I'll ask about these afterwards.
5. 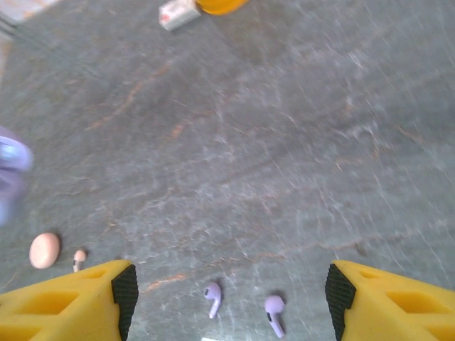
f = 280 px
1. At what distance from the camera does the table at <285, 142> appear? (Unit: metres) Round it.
0.27
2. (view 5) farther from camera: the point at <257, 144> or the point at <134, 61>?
point at <134, 61>
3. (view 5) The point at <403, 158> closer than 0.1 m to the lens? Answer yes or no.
no
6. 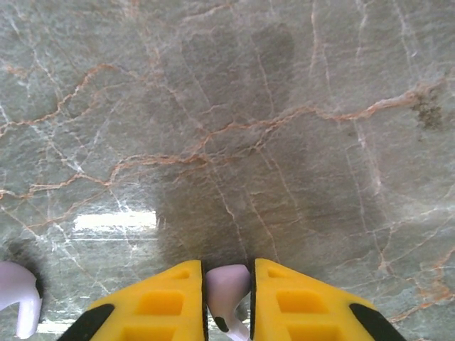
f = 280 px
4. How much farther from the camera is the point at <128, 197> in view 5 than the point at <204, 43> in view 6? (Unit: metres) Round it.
0.28
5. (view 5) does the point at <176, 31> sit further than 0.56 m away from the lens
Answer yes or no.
no
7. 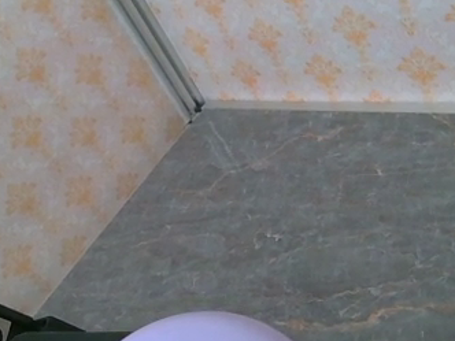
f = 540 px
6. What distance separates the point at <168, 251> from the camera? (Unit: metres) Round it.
0.68
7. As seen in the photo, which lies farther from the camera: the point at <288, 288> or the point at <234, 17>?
point at <234, 17>
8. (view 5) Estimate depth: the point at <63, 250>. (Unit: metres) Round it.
0.40
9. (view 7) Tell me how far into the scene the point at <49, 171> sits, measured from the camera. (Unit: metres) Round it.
0.81
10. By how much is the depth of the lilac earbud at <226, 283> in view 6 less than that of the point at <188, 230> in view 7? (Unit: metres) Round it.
0.61
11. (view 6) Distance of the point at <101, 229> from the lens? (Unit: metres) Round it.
0.09
